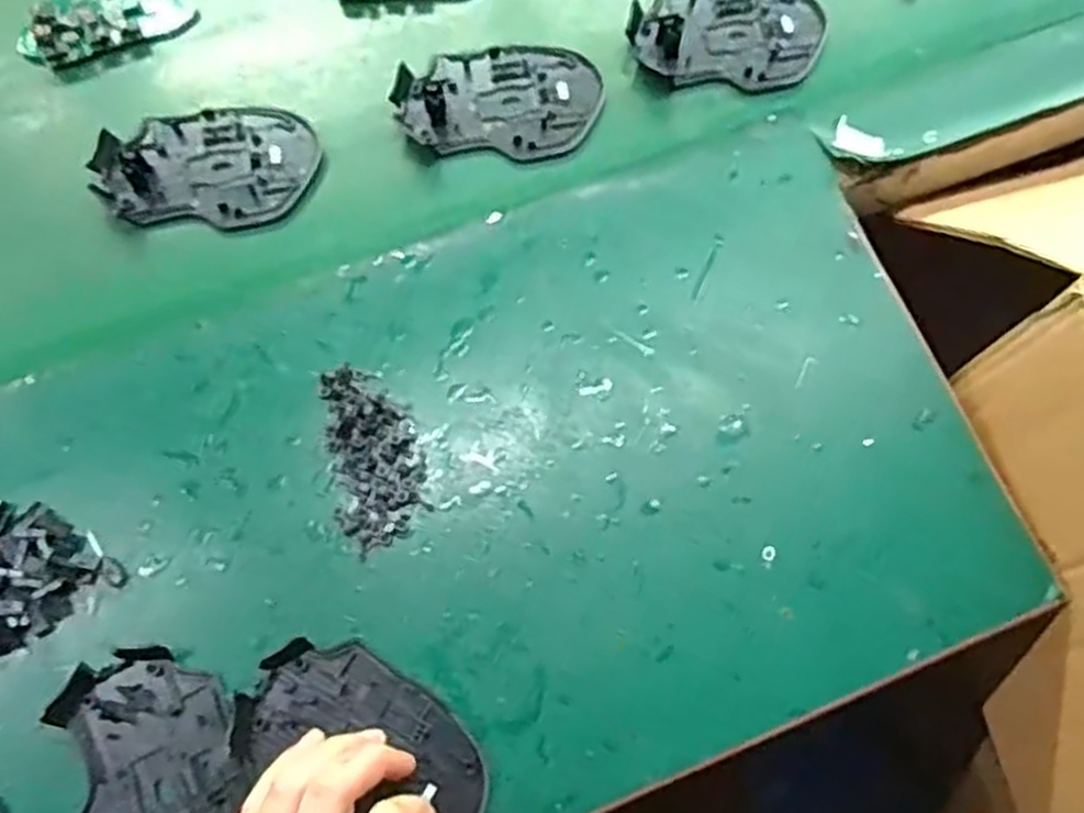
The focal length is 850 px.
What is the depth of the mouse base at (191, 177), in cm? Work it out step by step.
Edges: (86, 164), (323, 162)
Actual size ≈ 13.0 cm
Size in the image = sqrt((323 - 86)^2 + (164 - 162)^2) = 237 px
Distance from the camera = focal length * actual size / size in the image = 850 * 13.0 / 237 = 46.6 cm
